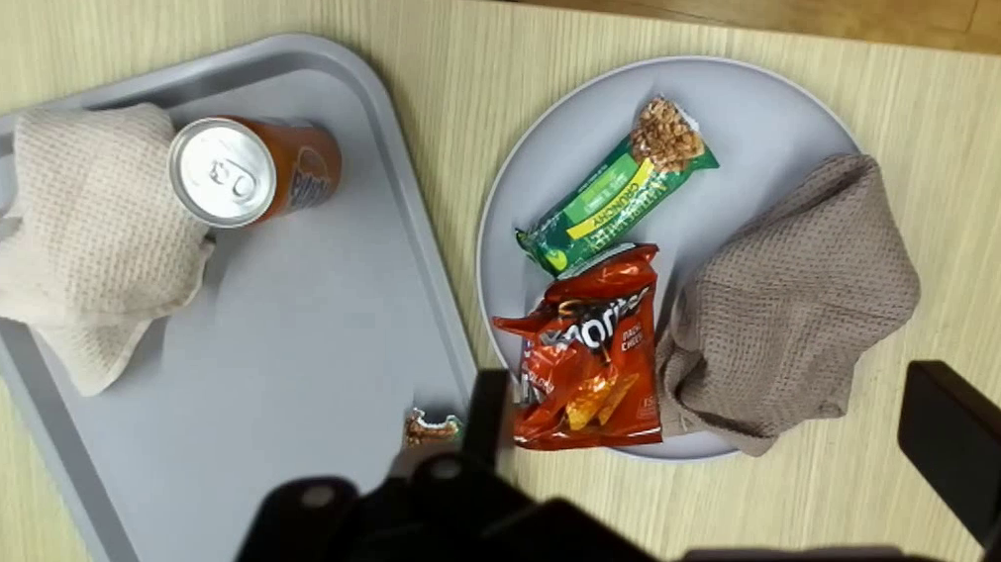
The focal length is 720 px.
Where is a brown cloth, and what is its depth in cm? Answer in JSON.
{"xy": [793, 290], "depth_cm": 42.6}
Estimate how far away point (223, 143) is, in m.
0.356
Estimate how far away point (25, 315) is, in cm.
41.9
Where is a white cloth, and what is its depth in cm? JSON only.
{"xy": [110, 211], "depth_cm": 39.9}
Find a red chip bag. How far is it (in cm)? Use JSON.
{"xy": [615, 361], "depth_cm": 43.5}
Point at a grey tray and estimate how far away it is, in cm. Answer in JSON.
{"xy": [298, 330], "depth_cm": 48.6}
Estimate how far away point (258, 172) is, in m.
0.360
